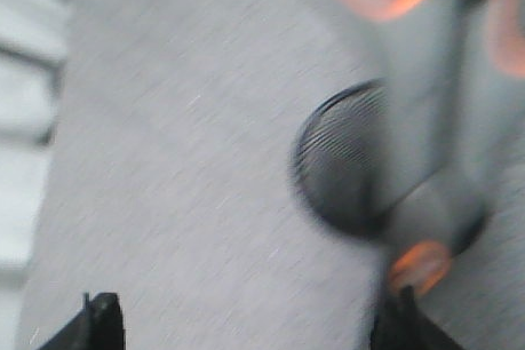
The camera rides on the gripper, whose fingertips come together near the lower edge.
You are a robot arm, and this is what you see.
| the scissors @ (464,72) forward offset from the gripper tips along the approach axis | 10.6 cm. |
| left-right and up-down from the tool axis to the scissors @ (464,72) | Right by 7.9 cm, up by 3.5 cm. |
